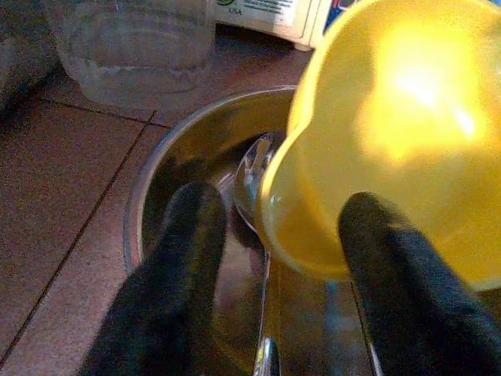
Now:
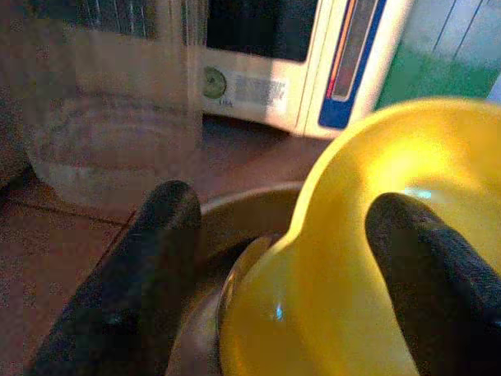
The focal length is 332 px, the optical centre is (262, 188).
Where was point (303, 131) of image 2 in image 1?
[309, 41]
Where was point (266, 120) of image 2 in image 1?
[274, 30]
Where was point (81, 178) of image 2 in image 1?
[106, 76]
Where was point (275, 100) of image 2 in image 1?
[283, 8]
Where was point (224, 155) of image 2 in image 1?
[234, 64]
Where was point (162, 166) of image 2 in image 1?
[179, 69]
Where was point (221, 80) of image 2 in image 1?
out of view
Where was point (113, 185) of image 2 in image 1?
[136, 85]
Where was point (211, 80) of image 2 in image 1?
out of view
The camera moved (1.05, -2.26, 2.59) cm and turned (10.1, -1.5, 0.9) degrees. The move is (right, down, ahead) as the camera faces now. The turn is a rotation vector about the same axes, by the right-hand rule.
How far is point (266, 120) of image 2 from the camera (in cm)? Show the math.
Same point in image 1: (274, 30)
Lens distortion: small
Corrected for the turn = (274, 30) rotated by (-10.1, 1.5, -0.9) degrees = (280, 97)
Disparity in y = 97 - 120 = -23 px
Pixels from centre = 97 - 188 = -91 px
Depth = (focal length * move down - pixels from centre * move ahead) / disparity = (332 * (-2.26) - (-91) * 2.59) / (-23) = (-750.32 - (-235.69)) / (-23) = -514.63 / (-23) = 22.4 cm
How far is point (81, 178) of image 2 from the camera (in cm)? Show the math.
Same point in image 1: (106, 76)
Lens distortion: small
Corrected for the turn = (106, 76) rotated by (-10.1, 1.5, -0.9) degrees = (121, 141)
Disparity in x = 121 - 81 = 40 px
Pixels from centre = 121 - 262 = -141 px
Depth = (focal length * move right - pixels from centre * move ahead) / disparity = (332 * 1.05 - (-141) * 2.59) / 40 = (348.6 - (-365.19)) / 40 = 713.79 / 40 = 17.8 cm
